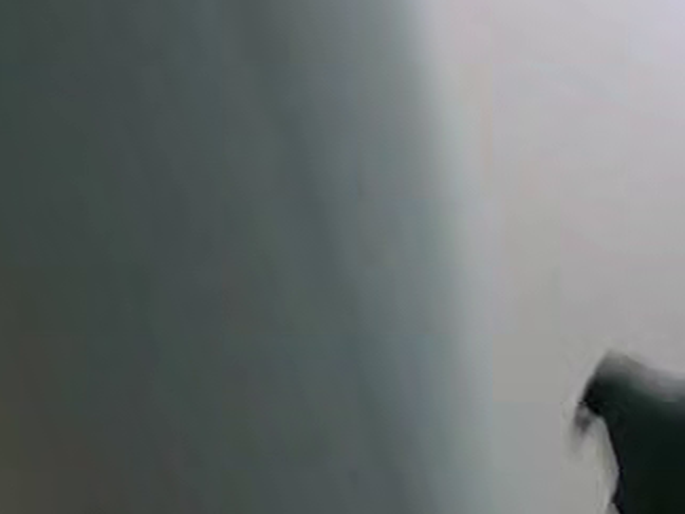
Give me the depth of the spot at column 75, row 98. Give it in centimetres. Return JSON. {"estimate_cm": 4.5}
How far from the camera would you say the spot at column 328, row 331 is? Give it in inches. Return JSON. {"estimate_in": 2.1}
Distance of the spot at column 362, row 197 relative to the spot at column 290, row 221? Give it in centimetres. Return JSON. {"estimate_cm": 0.5}
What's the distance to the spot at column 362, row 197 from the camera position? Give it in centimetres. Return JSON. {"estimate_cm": 5.4}
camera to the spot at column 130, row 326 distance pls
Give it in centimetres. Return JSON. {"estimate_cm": 5.0}
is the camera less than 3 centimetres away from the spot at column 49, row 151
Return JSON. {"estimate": false}
